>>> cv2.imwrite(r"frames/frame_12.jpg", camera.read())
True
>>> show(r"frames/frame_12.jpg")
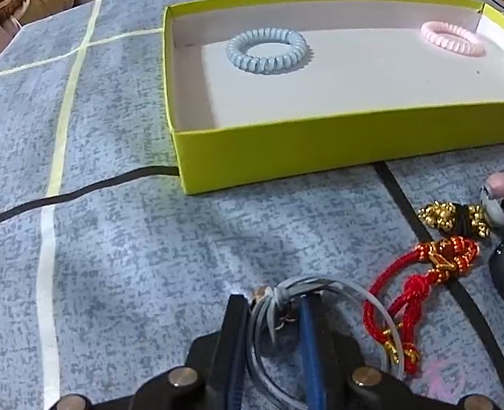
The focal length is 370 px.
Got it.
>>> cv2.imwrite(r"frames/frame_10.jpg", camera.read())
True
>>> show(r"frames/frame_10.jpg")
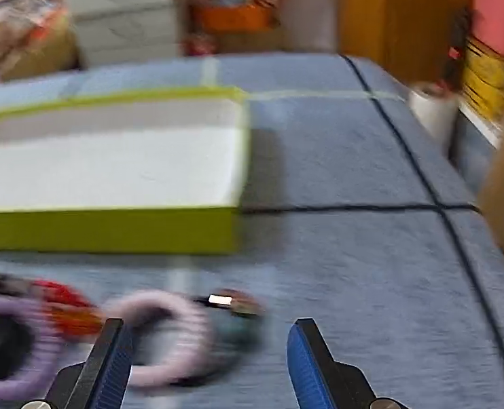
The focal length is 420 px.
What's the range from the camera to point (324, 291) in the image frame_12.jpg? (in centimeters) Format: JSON {"answer_cm": 12.7}
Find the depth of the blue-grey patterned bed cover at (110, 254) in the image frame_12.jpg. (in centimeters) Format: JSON {"answer_cm": 14.0}
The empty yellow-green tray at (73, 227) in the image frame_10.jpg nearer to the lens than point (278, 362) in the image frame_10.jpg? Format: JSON {"answer": false}
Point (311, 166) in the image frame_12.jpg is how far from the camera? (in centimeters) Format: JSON {"answer_cm": 15.9}
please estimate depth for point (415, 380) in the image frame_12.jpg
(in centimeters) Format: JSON {"answer_cm": 10.5}
